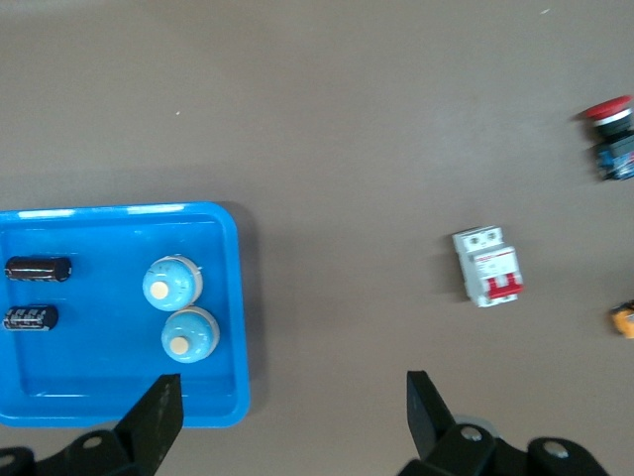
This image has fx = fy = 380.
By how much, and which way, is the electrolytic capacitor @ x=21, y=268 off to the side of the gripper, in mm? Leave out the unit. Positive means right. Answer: -333
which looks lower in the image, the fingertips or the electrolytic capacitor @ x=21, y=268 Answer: the fingertips
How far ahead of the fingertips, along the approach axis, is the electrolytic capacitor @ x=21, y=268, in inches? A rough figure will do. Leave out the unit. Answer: 11
